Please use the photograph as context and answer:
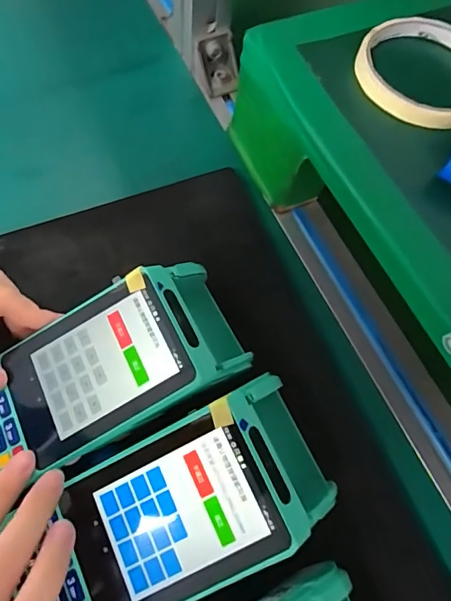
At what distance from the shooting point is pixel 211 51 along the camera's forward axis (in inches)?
14.61

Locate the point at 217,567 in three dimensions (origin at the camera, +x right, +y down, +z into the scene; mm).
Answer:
(-4, 124, 223)

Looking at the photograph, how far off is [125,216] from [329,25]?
0.201 meters

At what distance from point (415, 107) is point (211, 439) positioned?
0.737 ft

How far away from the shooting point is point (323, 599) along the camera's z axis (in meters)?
0.229

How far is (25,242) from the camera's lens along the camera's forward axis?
313mm

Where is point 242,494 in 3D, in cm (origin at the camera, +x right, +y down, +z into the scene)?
(0.8, 9.3, 22.6)

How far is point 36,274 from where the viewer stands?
12.14 inches

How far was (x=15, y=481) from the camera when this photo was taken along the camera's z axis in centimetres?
23.0

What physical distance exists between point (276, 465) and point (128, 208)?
211 mm

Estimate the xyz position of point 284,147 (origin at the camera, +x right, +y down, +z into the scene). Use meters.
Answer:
(0.041, -0.107, 0.295)

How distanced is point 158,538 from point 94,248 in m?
0.190

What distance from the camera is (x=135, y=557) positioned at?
0.754ft

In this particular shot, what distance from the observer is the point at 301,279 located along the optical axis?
0.335m

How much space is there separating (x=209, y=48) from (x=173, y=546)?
374 millimetres

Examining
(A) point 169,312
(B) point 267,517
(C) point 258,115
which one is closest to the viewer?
(B) point 267,517

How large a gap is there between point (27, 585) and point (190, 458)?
0.085 meters

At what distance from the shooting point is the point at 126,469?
0.235m

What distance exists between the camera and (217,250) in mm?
340

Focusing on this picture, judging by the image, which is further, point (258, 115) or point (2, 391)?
point (258, 115)

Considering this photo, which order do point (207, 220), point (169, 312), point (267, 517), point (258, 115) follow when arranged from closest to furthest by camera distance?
point (267, 517), point (169, 312), point (258, 115), point (207, 220)

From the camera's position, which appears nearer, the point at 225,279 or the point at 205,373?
the point at 205,373
